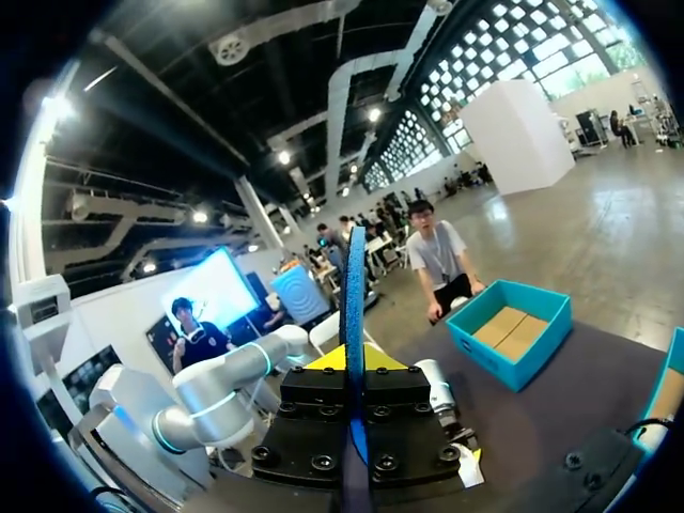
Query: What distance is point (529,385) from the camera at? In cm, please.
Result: 43 cm
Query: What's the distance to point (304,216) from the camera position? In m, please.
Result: 6.90 m
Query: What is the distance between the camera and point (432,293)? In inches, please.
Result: 68 in
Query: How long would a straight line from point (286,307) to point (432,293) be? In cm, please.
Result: 237 cm
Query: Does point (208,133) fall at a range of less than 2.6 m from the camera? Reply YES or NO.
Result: NO
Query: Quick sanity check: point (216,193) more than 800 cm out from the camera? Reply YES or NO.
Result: NO
